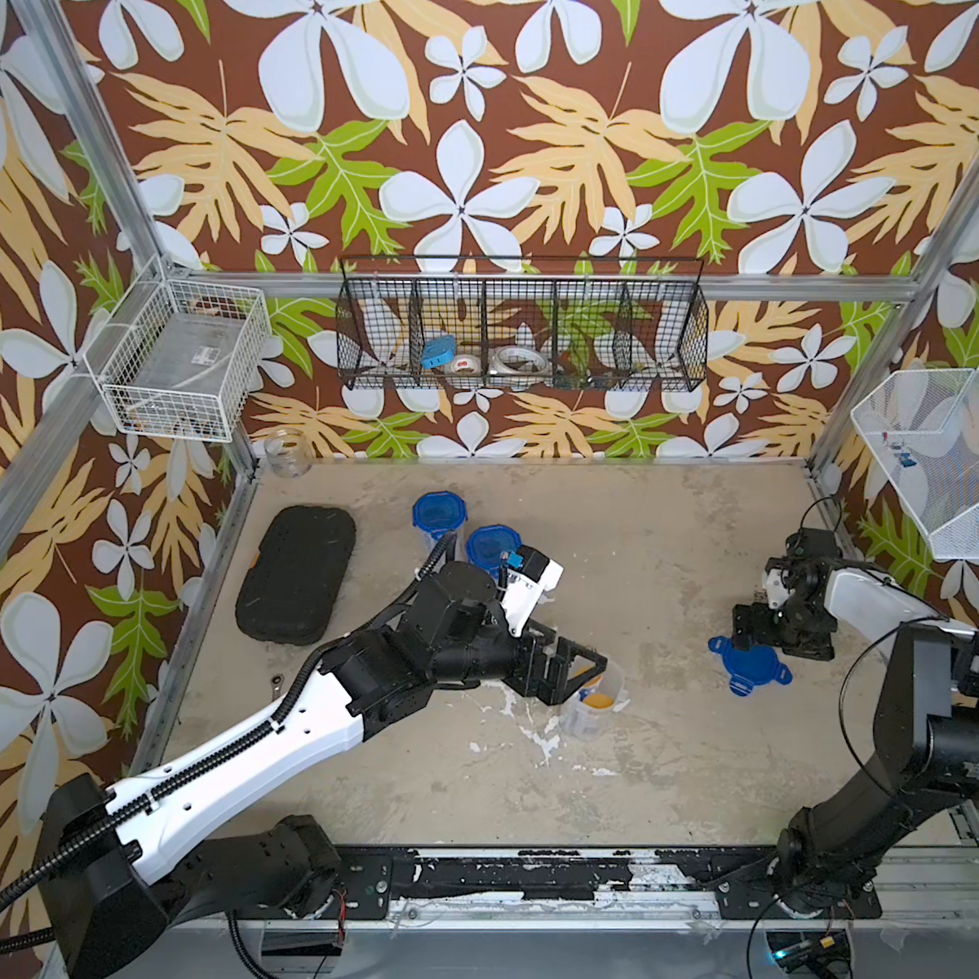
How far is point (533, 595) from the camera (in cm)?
62.9
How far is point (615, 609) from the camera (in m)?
1.010
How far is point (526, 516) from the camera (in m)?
1.152
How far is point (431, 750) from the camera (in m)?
0.870
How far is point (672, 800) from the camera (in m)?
0.834
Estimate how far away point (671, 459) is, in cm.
127.5
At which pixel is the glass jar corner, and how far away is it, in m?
(290, 454), 1.243 m
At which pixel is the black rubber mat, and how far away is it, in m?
(289, 590), 0.964 m
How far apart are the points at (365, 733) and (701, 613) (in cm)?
67.4
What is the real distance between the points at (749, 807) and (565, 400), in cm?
74.8
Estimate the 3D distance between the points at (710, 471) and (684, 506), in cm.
11.2
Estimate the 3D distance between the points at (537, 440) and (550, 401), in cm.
10.4
